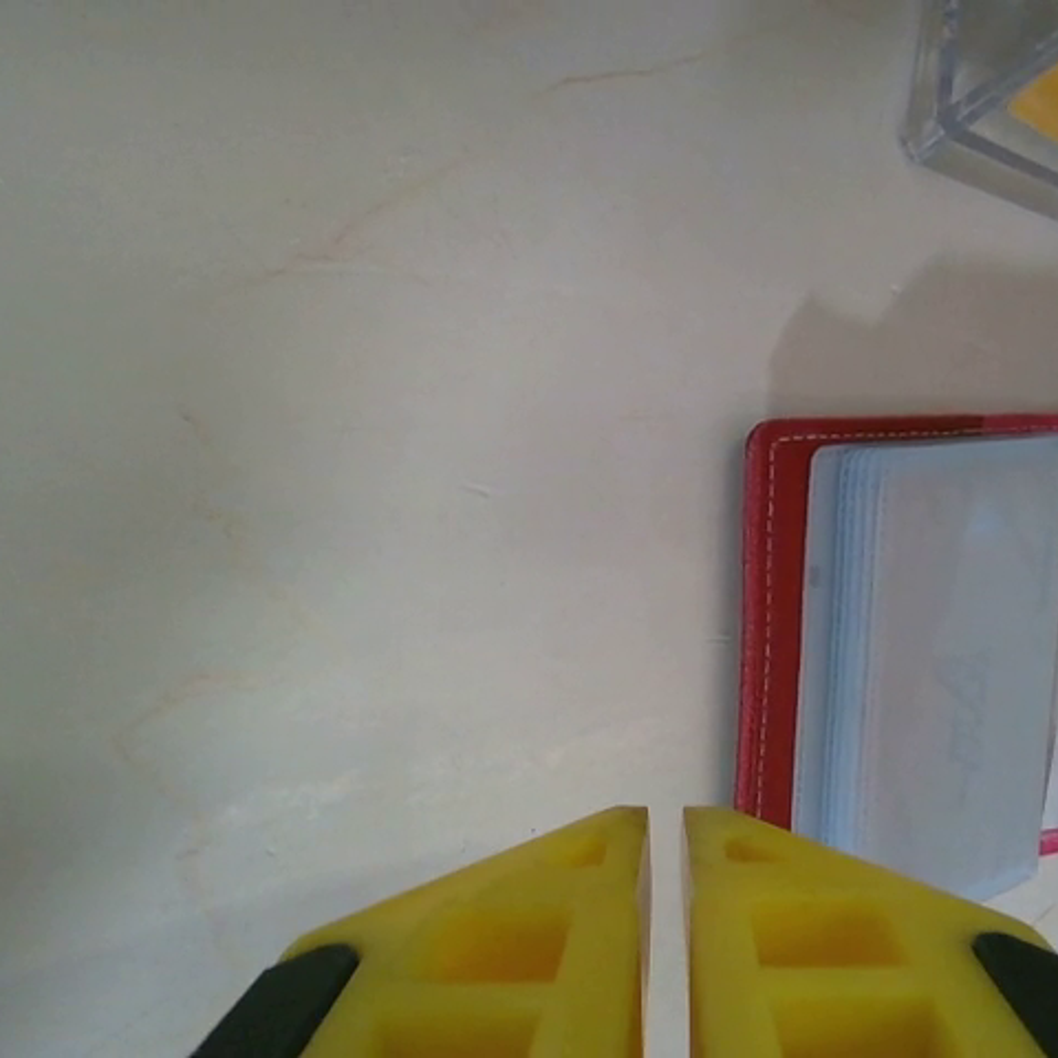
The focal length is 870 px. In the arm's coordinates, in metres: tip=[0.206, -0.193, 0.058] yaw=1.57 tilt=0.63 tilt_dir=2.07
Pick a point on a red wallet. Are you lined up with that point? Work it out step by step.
Red wallet: at (1003, 640)
Spot straight below the gripper: (508, 723)
Offset right in the image ≈ 0.096 m
Offset up in the image ≈ 0.000 m
Image right, in the arm's axes = (cos(yaw), sin(yaw)) = (cos(1.57), sin(1.57)) = (0.001, 1.000)
Image up, in the arm's axes = (-sin(yaw), cos(yaw)) = (-1.000, 0.001)
Move = offset right · image right + offset up · image up = 0.096 · (0.001, 1.000) + 0.000 · (-1.000, 0.001) = (0.000, 0.096) m
Goal = tip + move = (0.206, -0.193) + (0.000, 0.096) = (0.206, -0.097) m
Length of the move = √(0.000² + 0.096²) = 0.096 m
Lined up (within 0.02 m)? 0.096 ≥ 0.02, so no
